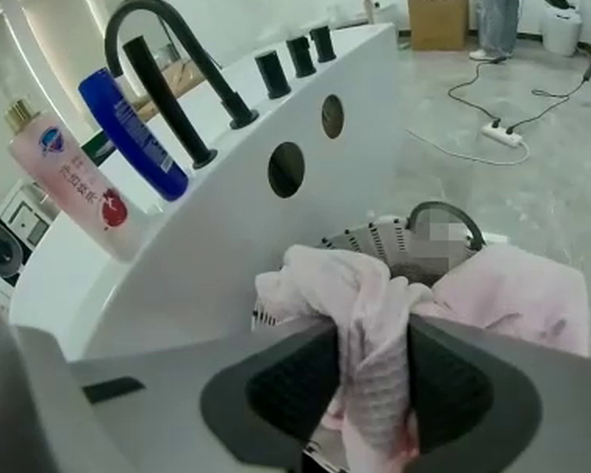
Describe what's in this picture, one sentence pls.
A gripper holds a pale pink cloth over a grey basket beside a white bathtub with black fixtures and bottles on its rim.
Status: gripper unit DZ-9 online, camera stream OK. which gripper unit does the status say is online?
DZ-9
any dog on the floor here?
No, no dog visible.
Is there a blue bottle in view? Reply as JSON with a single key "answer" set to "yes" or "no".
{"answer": "yes"}
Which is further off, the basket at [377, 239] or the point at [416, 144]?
the point at [416, 144]
